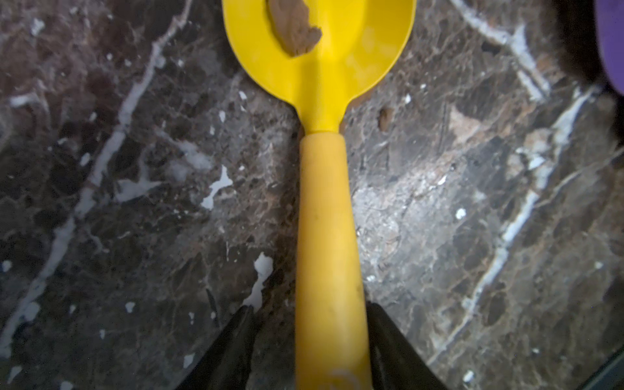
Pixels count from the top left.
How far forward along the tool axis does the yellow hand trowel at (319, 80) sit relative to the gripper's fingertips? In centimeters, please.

It's 2.8 cm.

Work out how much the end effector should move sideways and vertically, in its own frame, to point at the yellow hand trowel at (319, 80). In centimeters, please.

The gripper should go 0.5 cm to the right and 8.5 cm up.

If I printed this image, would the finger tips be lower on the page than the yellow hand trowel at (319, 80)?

Yes.

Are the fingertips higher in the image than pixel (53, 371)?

Yes.

